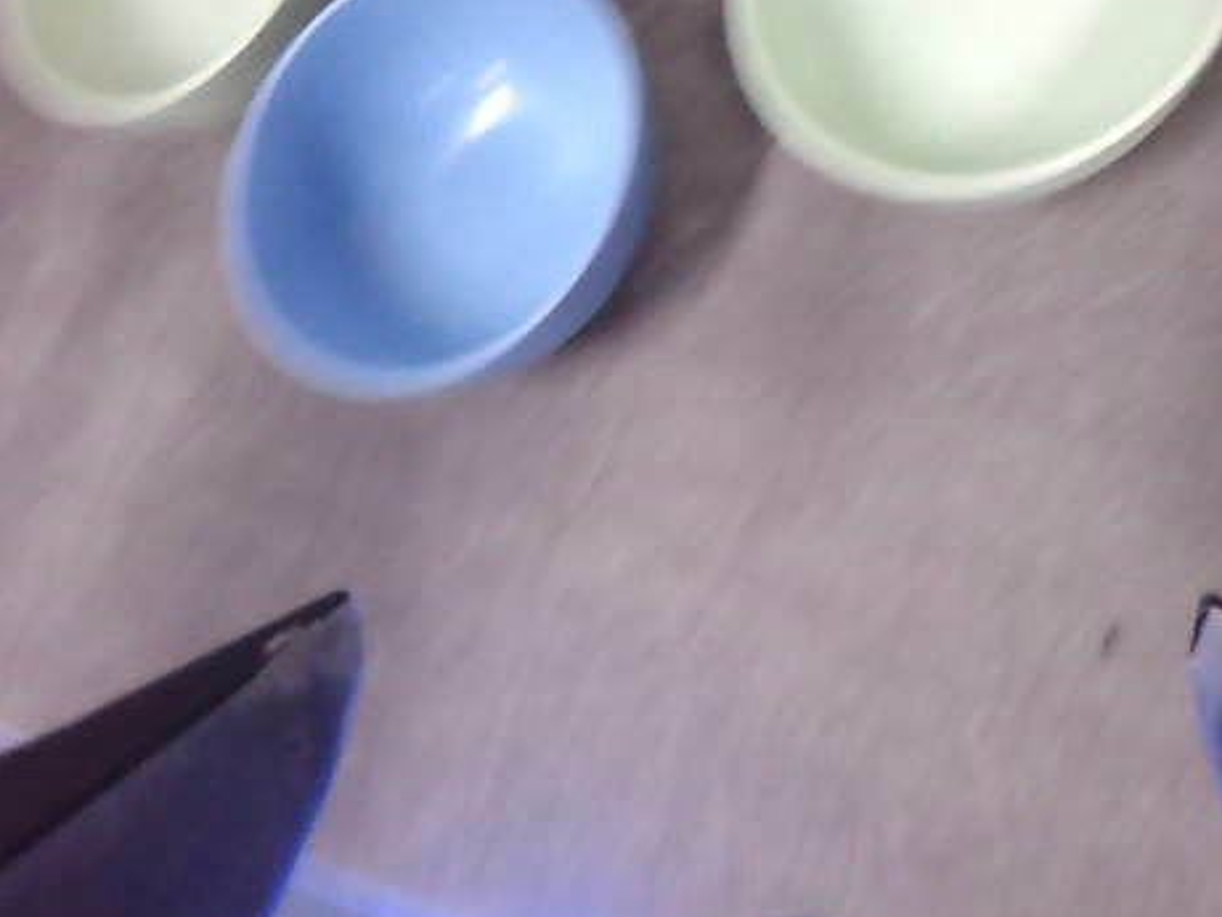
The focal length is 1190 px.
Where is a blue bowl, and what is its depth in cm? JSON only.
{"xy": [433, 162], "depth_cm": 41.2}
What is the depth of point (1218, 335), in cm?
32.6
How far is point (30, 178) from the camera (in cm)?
48.3
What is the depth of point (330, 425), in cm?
41.2
